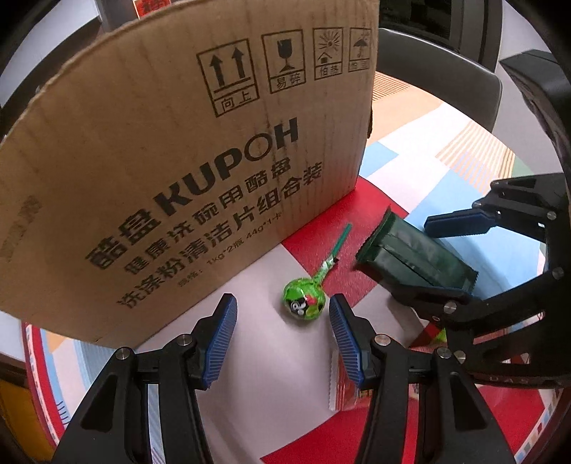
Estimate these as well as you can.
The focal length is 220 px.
how far past the spot at (333,428) is the spot at (413,214), depth-wise
a: 6.4 centimetres b: 2.9 centimetres c: 4.3 centimetres
a
From the camera's point of view, which is nearer: the spot at (357,358) or the spot at (328,212)?
a: the spot at (357,358) b: the spot at (328,212)
a
is the spot at (392,311) more distant from the lens than the spot at (128,201)
a: Yes b: No
a
What's the depth of the spot at (107,218) in this frame?
a: 8.1 centimetres b: 4.1 centimetres c: 5.8 centimetres
c
What is the true 3D distance from the spot at (128,201) to the spot at (328,212)?
a: 22.8 centimetres b: 13.9 centimetres
b
How far do you reckon the spot at (392,311) is from the spot at (357,358)?
a: 7.1 centimetres b: 3.5 centimetres
a
